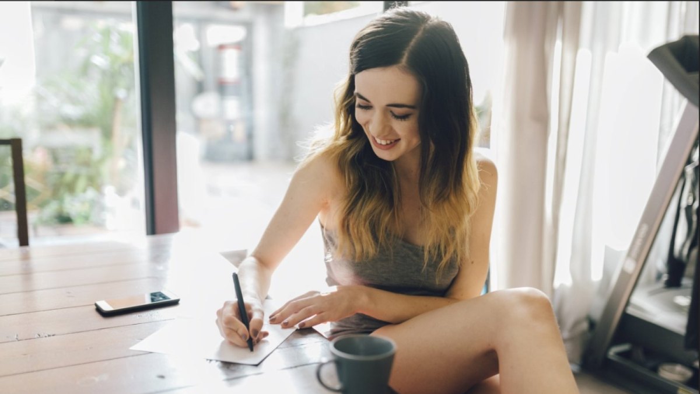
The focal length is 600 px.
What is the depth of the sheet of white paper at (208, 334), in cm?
98.5
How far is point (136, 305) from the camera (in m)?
1.162
